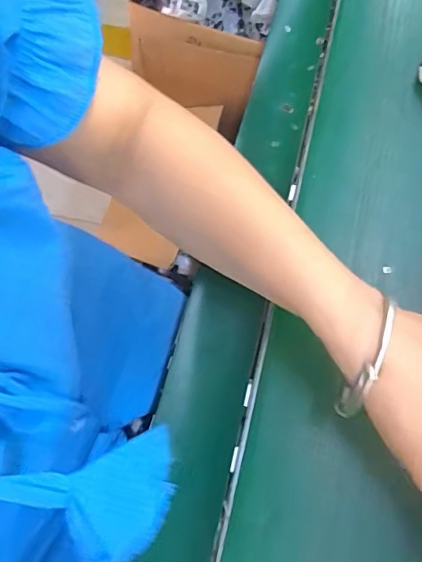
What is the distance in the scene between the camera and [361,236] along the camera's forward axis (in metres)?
0.337

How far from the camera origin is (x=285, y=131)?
0.366 metres

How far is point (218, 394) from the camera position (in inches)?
12.67

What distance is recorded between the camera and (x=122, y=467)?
24.3 cm

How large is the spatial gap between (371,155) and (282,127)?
0.074 m

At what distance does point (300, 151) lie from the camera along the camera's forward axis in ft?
1.198

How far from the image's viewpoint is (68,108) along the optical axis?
0.248 metres

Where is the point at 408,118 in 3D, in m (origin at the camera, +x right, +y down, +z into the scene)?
(0.165, -0.136, 0.368)

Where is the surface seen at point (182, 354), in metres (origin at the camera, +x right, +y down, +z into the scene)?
(-0.014, 0.041, 0.327)

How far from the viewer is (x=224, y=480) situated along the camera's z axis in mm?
309

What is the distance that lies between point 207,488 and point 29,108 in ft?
0.740

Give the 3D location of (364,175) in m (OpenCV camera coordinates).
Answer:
(0.120, -0.082, 0.355)

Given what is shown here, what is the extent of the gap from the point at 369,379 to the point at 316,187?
0.582 feet

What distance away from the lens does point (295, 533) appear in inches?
12.28

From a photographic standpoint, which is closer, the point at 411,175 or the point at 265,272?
the point at 265,272

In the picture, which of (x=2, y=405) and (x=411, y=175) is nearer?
(x=2, y=405)

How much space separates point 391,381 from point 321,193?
0.172m

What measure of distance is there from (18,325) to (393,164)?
0.894ft

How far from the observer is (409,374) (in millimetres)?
219

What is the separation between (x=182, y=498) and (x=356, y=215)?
20.5 cm
